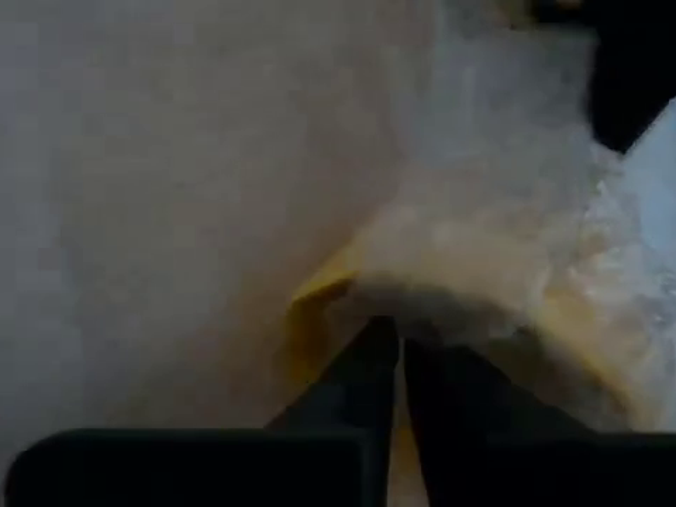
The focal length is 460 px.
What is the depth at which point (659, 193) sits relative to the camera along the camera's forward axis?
13.24 inches

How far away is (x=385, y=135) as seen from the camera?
7.58 inches

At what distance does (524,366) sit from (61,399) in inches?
4.11

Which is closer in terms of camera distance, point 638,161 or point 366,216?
point 366,216

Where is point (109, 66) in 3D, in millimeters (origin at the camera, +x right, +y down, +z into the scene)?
(-66, -54, 133)

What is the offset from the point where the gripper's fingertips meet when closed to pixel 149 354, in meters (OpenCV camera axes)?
(-0.063, 0.007, 0.010)

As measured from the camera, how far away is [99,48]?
133 millimetres

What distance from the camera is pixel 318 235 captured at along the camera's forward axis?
6.29 inches

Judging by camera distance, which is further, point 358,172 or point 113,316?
point 358,172

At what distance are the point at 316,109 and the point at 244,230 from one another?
0.199ft

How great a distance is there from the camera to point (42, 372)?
105mm

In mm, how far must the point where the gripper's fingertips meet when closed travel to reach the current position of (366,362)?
33

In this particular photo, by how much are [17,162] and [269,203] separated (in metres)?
0.068

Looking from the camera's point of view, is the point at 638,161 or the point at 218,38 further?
the point at 638,161

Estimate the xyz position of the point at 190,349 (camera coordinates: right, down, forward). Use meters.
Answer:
(-0.040, 0.026, 0.125)

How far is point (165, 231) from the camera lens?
13.0cm

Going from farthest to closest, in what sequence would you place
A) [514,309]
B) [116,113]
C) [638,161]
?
[638,161]
[116,113]
[514,309]

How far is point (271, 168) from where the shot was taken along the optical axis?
0.512 feet

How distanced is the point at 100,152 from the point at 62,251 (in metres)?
0.029

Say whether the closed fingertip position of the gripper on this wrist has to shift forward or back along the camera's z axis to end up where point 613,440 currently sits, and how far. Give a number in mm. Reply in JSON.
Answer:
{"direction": "back", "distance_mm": 74}

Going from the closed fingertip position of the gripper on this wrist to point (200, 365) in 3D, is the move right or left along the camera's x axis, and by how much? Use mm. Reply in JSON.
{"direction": "left", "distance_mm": 52}

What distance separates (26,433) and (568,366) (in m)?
0.117

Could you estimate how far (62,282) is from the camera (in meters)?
0.112

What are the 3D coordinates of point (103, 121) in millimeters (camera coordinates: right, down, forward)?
(-65, -36, 128)

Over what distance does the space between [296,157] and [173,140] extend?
0.042 m

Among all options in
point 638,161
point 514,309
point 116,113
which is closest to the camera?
point 514,309

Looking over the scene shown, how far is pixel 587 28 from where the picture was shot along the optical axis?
0.151m
